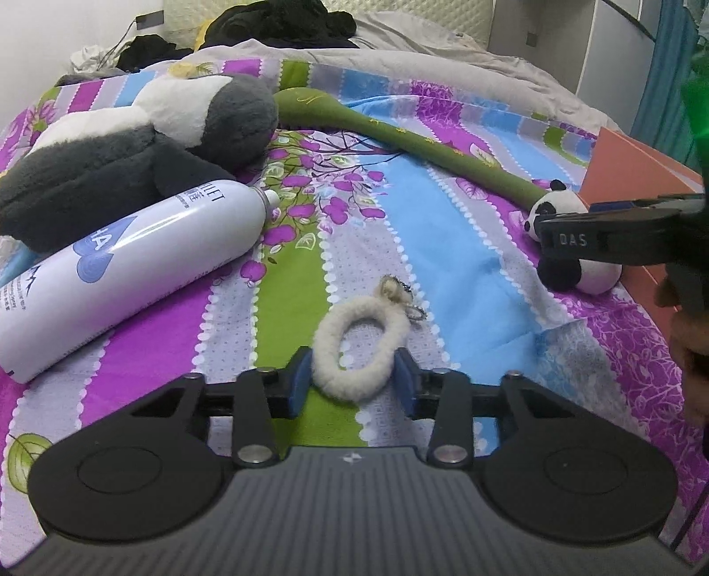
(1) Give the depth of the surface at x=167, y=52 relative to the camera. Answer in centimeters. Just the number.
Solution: 112.6
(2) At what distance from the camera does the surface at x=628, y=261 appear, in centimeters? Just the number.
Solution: 10.5
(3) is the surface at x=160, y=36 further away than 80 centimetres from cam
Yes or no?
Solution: yes
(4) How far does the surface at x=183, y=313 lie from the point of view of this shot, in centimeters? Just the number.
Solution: 18.8
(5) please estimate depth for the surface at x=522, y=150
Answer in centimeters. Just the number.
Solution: 43.3
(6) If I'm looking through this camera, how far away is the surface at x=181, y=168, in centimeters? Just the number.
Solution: 22.9
